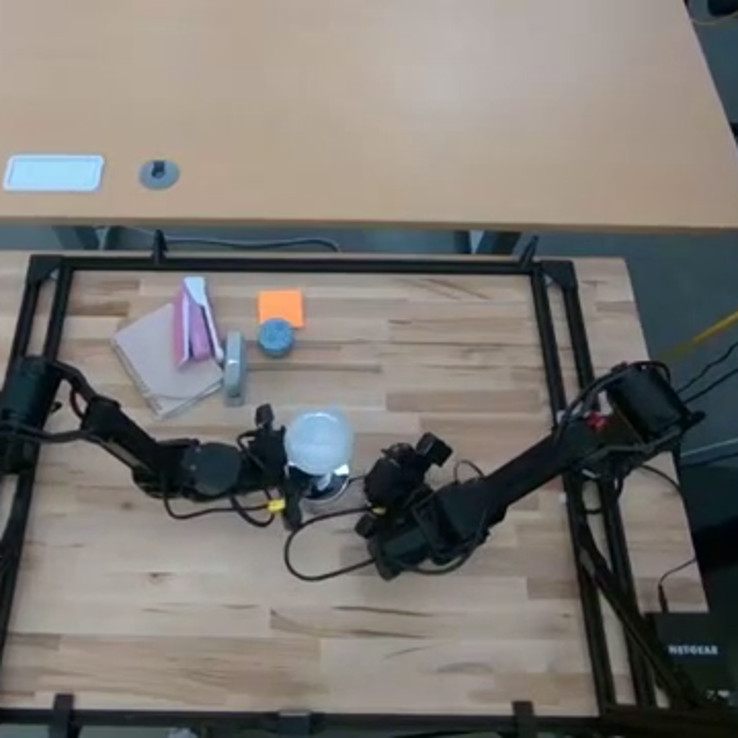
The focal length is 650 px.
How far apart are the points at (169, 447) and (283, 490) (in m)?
0.17
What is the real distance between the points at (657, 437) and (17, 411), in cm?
67.3
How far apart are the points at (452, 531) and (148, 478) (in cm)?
40.0
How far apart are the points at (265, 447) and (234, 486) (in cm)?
8.1
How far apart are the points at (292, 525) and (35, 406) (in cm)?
37.5
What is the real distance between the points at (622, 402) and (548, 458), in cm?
9.6
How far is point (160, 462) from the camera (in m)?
0.88
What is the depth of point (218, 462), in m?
0.84
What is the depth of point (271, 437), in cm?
88.6
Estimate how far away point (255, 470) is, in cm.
90.0
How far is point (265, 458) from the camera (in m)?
0.88
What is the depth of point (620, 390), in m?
0.69
